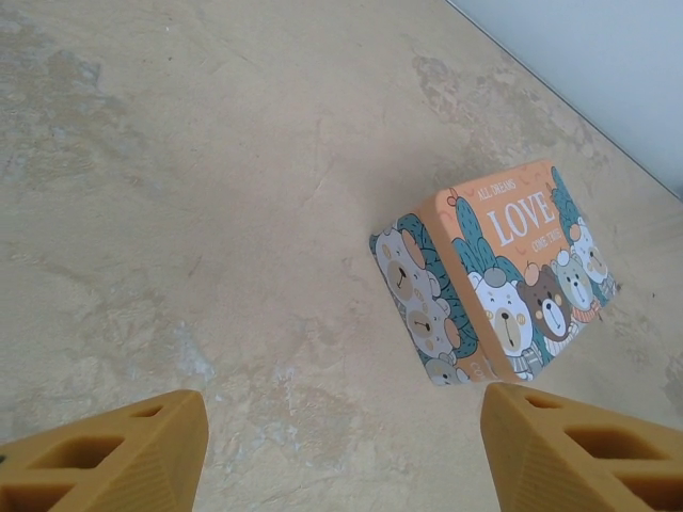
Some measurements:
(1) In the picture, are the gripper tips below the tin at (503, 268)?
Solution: yes
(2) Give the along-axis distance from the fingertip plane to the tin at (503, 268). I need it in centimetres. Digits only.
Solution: 17.0
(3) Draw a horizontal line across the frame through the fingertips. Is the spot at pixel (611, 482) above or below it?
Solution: below
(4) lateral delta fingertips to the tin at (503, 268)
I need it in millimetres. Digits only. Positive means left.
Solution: -106
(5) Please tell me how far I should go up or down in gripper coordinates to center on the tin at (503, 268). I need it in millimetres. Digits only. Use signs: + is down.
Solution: 55
